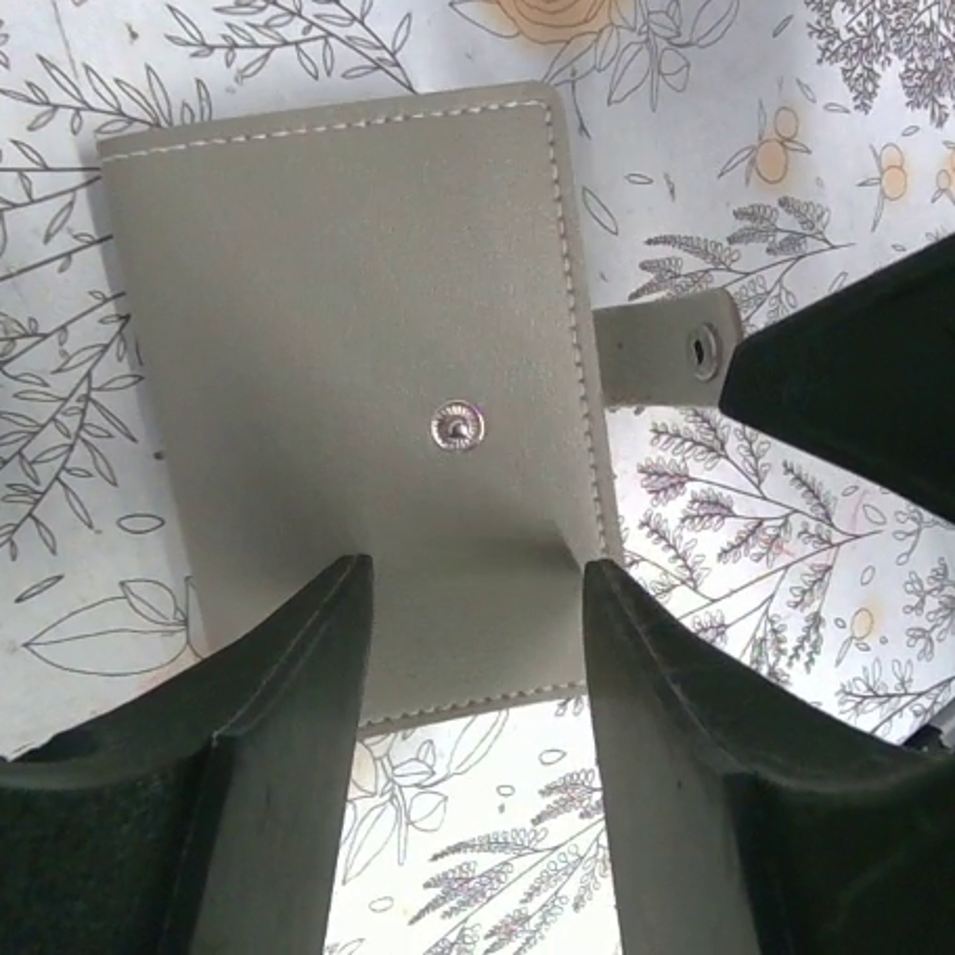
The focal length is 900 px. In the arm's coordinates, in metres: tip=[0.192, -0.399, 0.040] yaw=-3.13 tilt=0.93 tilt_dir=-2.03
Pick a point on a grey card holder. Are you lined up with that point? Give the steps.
Grey card holder: pixel (348, 241)
Spot straight below the gripper: (452, 565)
Gap right in the image ≈ -0.018 m
Gap up in the image ≈ 0.054 m
Image right, in the arm's axes = (cos(yaw), sin(yaw)) = (cos(-3.13), sin(-3.13)) = (-1.000, -0.012)
Image up, in the arm's axes = (-sin(yaw), cos(yaw)) = (0.012, -1.000)
Move = gap right * image right + gap up * image up = -0.018 * (-1.000, -0.012) + 0.054 * (0.012, -1.000) = (0.019, -0.054) m
Goal = tip + move = (0.192, -0.399) + (0.019, -0.054) = (0.211, -0.453) m
Distance to move = sqrt(0.019^2 + (-0.054)^2) = 0.057 m
Lined up (within 0.02 m)? 0.057 >= 0.02, so no
